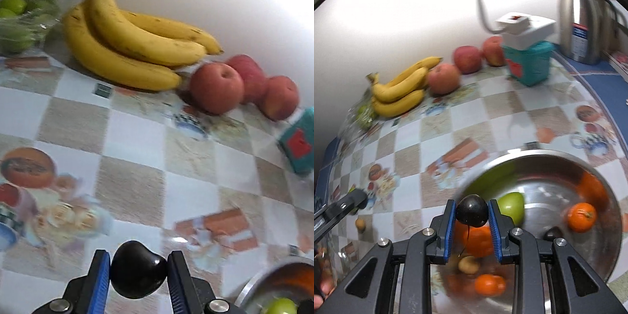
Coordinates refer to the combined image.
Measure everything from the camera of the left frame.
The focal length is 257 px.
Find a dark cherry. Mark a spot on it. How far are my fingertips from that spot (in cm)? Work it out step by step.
Where the fingertips would meet: at (134, 256), depth ≈ 13.1 cm
Dark cherry: at (137, 275), depth ≈ 12.2 cm
Forward = object depth - fingertip depth = 12.2 - 13.1 = -0.9 cm
Right of the fingertips ≈ 0.1 cm
Down from the fingertips ≈ 0.8 cm
Straight-line distance = √(forward² + right² + down²) = √((-0.9)² + 0.1² + 0.8²) = 1.2 cm
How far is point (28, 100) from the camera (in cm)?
25.2
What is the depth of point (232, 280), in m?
0.238
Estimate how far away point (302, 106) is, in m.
0.451
